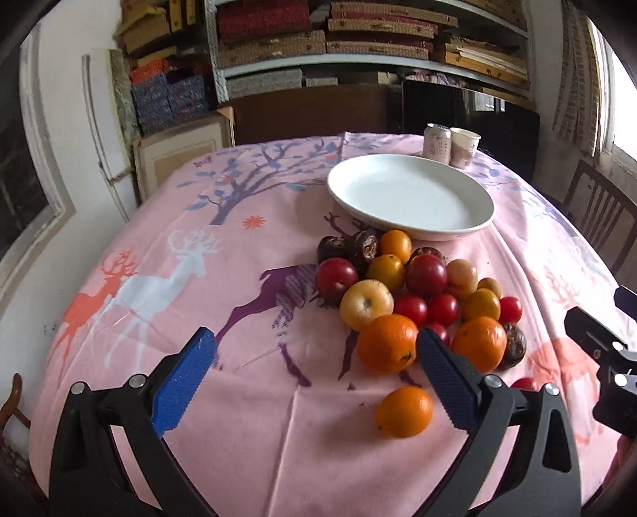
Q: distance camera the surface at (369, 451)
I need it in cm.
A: That's 12.4 centimetres.
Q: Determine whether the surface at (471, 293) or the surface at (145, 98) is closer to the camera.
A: The surface at (471, 293) is nearer the lens.
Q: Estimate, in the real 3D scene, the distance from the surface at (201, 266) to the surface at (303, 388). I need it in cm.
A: About 19.1 centimetres.
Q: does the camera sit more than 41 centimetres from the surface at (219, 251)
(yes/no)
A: No.
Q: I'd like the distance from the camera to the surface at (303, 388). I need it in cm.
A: I'd estimate 16.5 centimetres.
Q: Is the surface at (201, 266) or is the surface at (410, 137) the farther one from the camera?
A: I think the surface at (410, 137).
